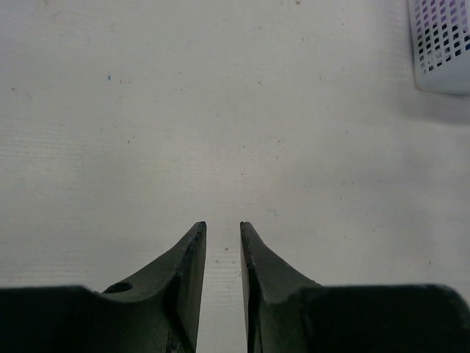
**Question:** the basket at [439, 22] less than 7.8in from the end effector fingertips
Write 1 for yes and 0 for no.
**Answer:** 0

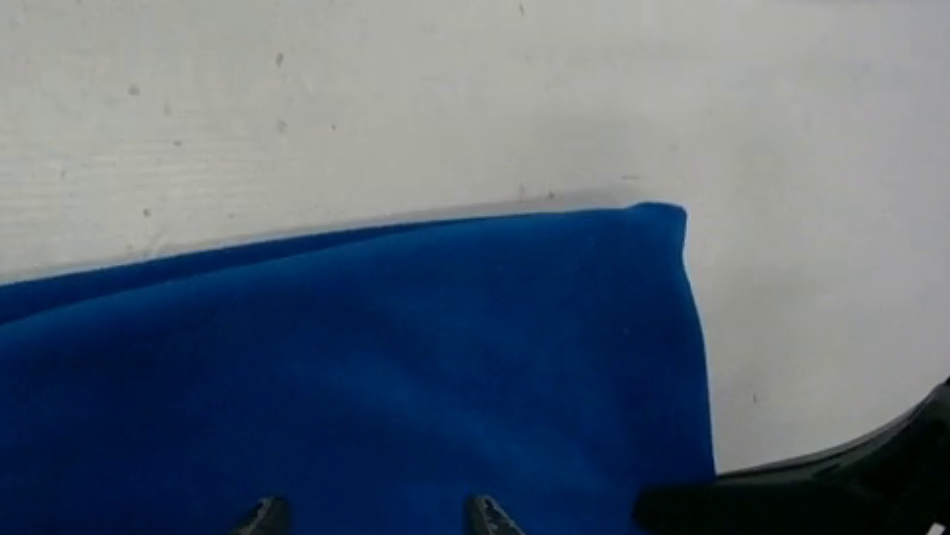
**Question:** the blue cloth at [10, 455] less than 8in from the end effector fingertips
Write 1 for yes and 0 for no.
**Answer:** 1

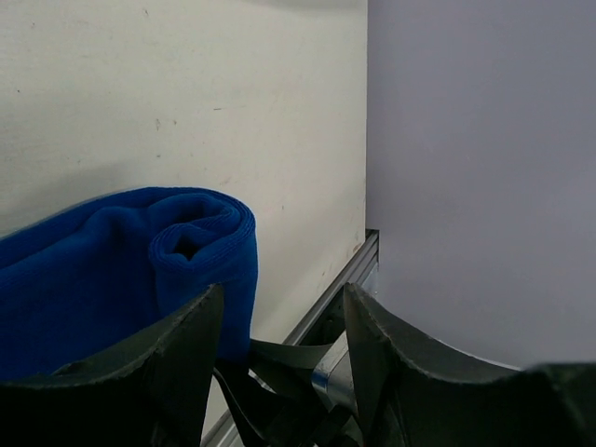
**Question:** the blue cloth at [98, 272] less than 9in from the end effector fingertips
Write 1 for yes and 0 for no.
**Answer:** 1

